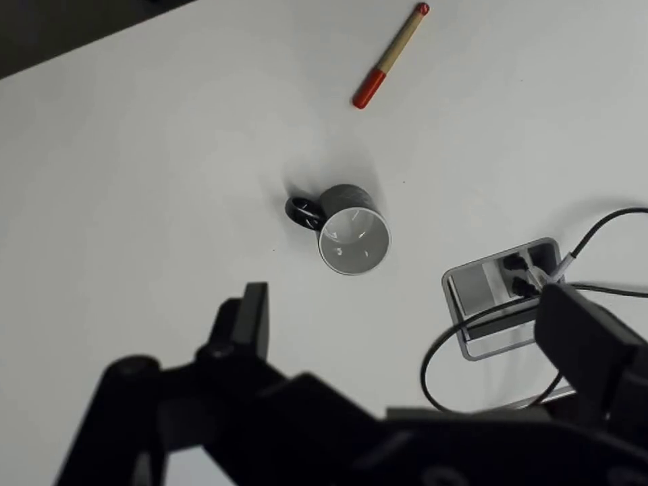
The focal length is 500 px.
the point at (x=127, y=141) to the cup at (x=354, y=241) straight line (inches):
12.3
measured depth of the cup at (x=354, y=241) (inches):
26.0
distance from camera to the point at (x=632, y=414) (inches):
3.6
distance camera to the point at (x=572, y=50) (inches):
23.2
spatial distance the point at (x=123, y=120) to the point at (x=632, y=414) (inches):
23.9
